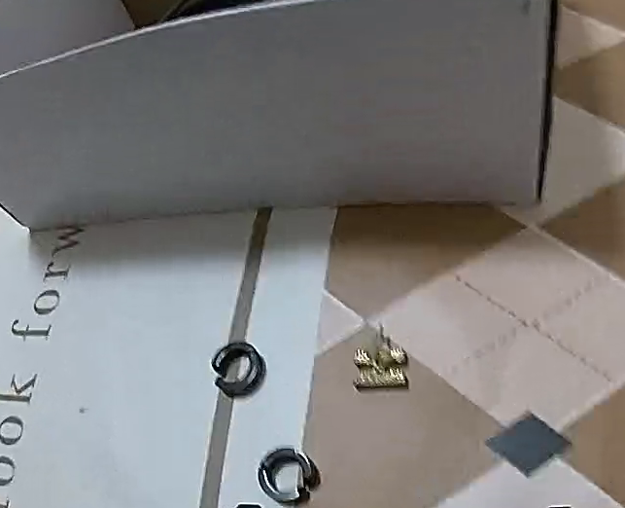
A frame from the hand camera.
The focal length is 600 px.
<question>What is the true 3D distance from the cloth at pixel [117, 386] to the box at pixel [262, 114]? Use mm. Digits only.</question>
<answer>84</answer>
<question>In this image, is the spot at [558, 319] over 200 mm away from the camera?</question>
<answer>no</answer>
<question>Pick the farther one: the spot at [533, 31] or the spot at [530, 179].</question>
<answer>spot at [530, 179]</answer>
